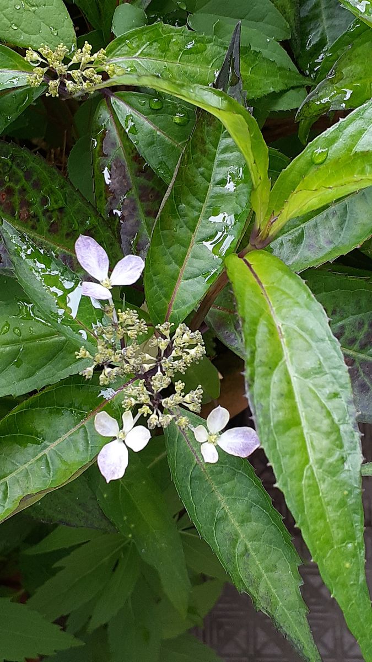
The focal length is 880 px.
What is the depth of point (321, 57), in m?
0.375
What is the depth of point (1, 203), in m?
0.332
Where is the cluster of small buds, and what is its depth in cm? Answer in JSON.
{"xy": [64, 69], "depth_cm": 32.6}
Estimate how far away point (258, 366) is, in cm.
26.0
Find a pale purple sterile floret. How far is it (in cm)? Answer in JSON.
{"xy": [119, 444], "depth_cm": 30.4}
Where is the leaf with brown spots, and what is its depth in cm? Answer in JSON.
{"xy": [123, 182], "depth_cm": 35.7}
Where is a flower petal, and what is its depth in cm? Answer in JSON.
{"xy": [92, 257], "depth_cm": 31.3}
